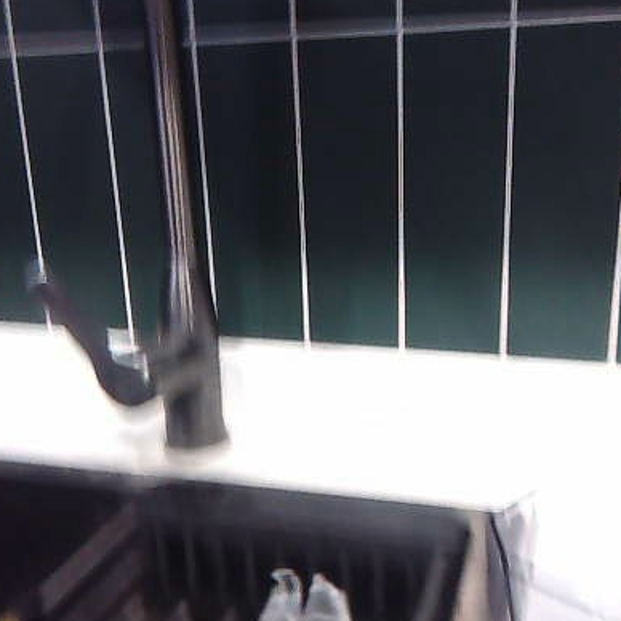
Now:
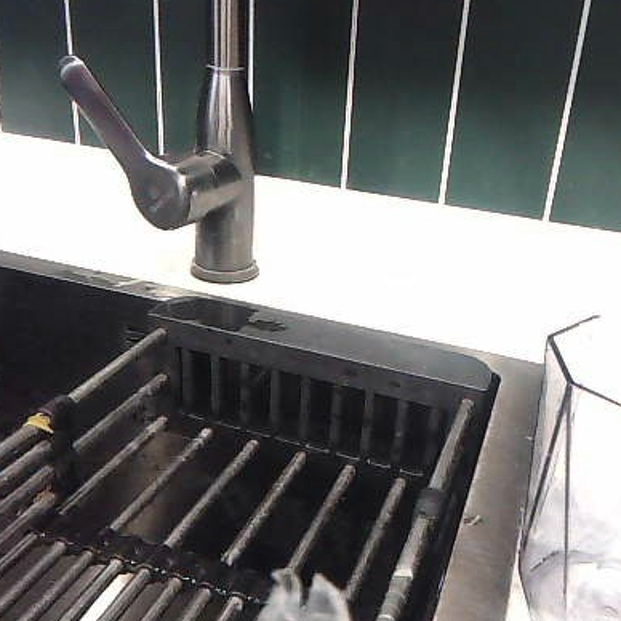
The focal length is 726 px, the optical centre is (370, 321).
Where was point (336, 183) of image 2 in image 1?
[300, 340]
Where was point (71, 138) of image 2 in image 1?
[44, 323]
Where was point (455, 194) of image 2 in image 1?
[414, 339]
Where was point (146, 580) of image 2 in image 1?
out of view
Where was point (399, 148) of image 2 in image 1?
[355, 306]
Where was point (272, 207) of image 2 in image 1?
[242, 375]
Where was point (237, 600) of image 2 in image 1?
out of view
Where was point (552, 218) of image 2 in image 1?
[510, 353]
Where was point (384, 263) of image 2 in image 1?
[355, 415]
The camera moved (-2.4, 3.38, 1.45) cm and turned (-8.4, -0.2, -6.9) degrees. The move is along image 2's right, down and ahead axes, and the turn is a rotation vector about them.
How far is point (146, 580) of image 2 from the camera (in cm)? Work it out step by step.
Match in image 1: out of view, so can't triangulate
Depth ≈ 34.3 cm
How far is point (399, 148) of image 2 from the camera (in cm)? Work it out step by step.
Match in image 1: (355, 306)
Lens distortion: small
Corrected for the turn = (355, 306) rotated by (8.4, 0.2, 6.9) degrees = (366, 197)
Parallax in y = 197 − 148 = 49 px
Pixels from centre = 197 − 321 = -124 px
Depth = (focal length × move down − pixels from centre × move ahead) ÷ parallax = (726 × 3.38 − (-124) × 1.45) ÷ 49 = (2453.88 − (-179.8)) ÷ 49 = 2633.68 ÷ 49 = 53.7 cm
